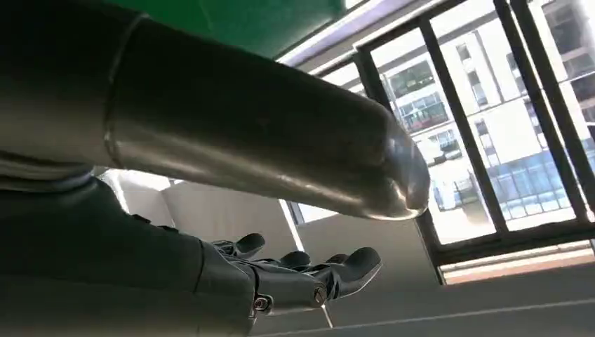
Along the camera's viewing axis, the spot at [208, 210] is 2.68 m out.
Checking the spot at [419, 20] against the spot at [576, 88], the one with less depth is the spot at [576, 88].
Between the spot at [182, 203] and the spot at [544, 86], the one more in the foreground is the spot at [544, 86].
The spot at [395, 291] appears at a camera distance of 2.14 m.
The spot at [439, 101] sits 1.91 m from the camera.
